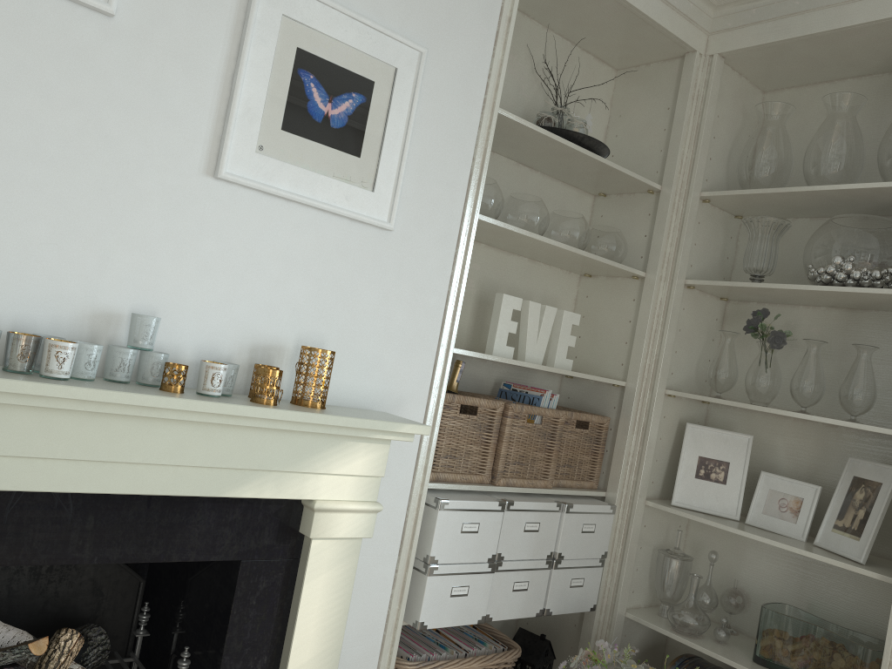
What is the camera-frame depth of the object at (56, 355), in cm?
145.6
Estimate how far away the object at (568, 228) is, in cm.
274.1
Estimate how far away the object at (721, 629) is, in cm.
263.4
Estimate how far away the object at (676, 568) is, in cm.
283.1
